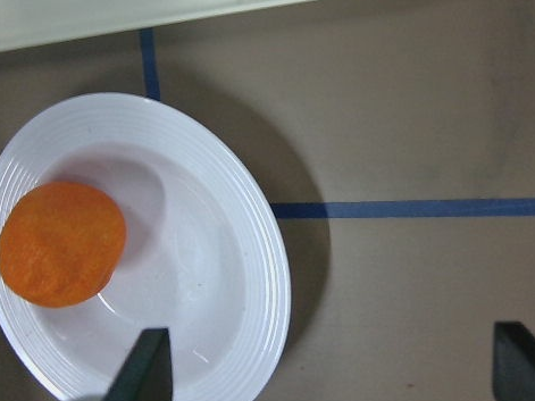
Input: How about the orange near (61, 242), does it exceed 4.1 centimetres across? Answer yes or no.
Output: yes
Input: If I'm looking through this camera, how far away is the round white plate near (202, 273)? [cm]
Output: 34.6 centimetres
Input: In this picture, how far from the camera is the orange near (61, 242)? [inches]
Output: 12.0 inches
